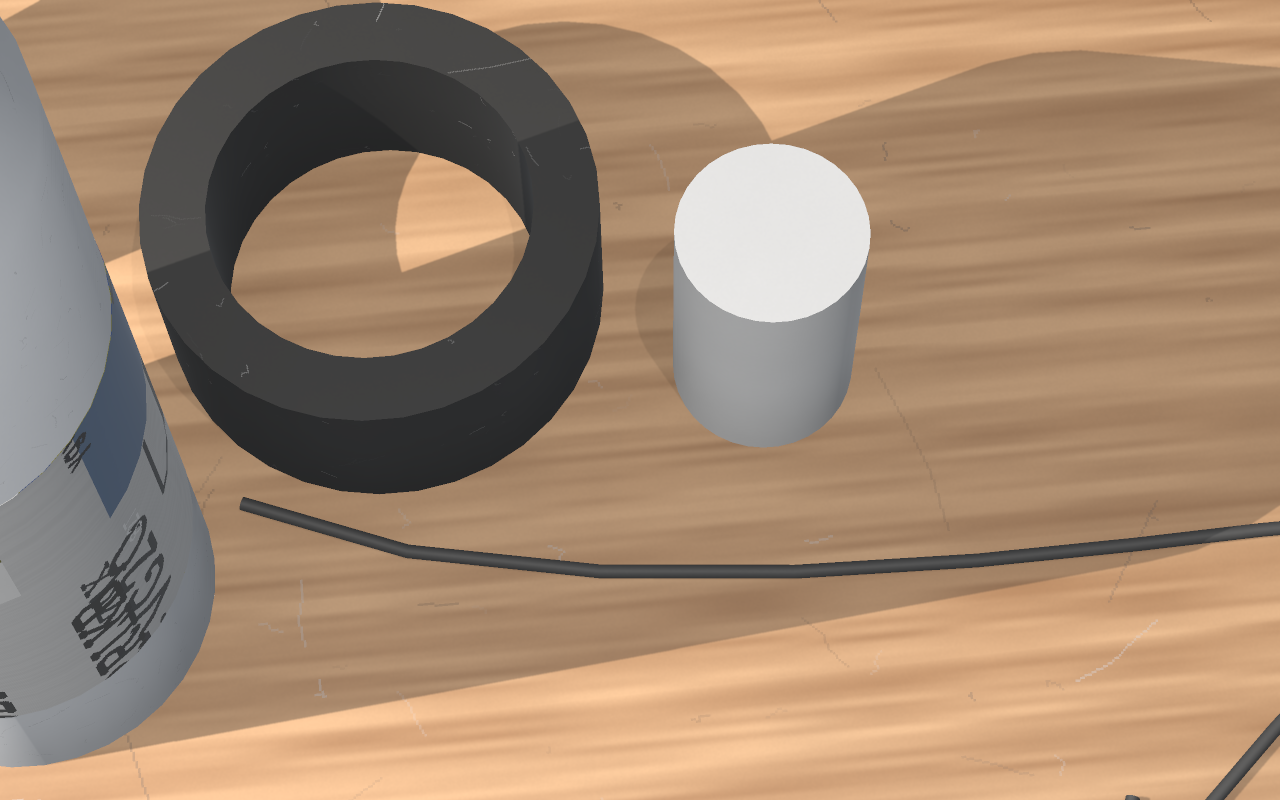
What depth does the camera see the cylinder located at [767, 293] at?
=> 0.706 m
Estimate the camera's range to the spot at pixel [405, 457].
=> 0.749 m
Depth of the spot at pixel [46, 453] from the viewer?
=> 0.603 m
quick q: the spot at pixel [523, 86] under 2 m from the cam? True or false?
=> True
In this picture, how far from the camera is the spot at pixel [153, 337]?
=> 0.786 m
